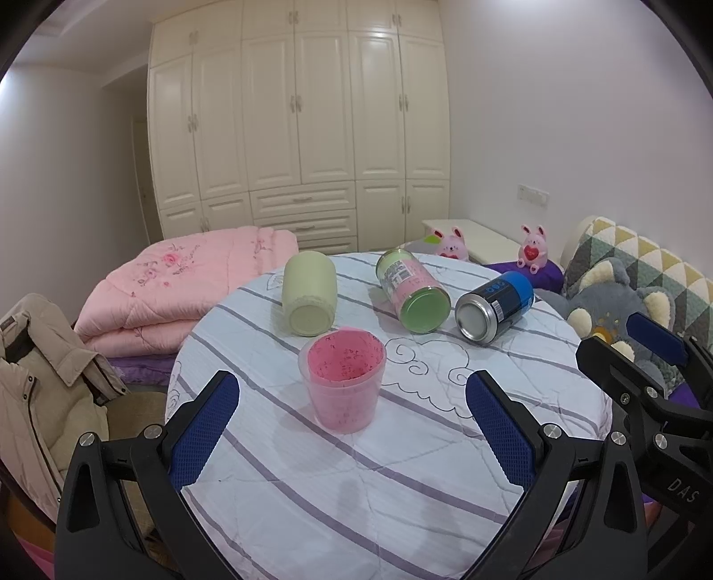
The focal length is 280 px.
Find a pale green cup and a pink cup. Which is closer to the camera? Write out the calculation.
Pale green cup: at (309, 293), depth ≈ 31.8 cm
Pink cup: at (343, 384), depth ≈ 18.0 cm
Comparison: 18.0 < 31.8
Closer: pink cup
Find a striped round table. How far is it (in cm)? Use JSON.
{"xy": [312, 513], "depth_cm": 14.4}
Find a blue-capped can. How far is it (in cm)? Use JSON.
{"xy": [495, 308], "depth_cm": 27.5}
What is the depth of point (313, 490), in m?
0.160
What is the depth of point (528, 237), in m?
0.804
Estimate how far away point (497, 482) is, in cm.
14.9
